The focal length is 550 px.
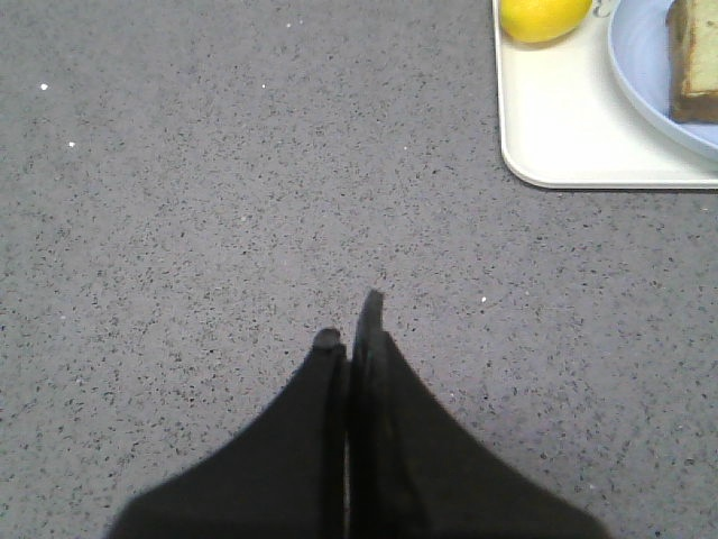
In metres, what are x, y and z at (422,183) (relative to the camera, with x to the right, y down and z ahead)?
(0.045, -0.044, 0.394)

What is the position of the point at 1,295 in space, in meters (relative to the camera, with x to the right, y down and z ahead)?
(-0.243, 0.035, 0.376)

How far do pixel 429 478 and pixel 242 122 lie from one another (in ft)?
1.348

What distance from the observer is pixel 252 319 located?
34.9 cm

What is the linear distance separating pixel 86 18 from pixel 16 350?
342mm

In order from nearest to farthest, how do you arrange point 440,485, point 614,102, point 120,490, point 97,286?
point 440,485 → point 120,490 → point 97,286 → point 614,102

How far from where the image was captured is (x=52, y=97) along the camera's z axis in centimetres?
48.0

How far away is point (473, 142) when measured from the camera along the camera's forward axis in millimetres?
411

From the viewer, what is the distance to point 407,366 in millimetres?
103

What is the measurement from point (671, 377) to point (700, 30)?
9.23 inches

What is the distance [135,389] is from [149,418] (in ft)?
0.071

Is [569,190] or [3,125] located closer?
[569,190]

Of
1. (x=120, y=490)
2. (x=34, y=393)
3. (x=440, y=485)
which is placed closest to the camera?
(x=440, y=485)

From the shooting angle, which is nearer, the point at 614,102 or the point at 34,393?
the point at 34,393

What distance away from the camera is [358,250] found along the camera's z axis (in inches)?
14.52

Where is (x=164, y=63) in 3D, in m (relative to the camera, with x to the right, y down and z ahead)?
(-0.173, -0.160, 0.491)

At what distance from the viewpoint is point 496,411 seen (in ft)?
0.999

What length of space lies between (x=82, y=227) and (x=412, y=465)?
393 millimetres

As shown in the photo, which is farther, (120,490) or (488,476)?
(120,490)

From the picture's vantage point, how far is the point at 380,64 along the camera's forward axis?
18.31 inches

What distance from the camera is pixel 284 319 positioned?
1.138 ft

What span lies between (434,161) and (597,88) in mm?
142

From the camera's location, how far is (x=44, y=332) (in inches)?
14.06
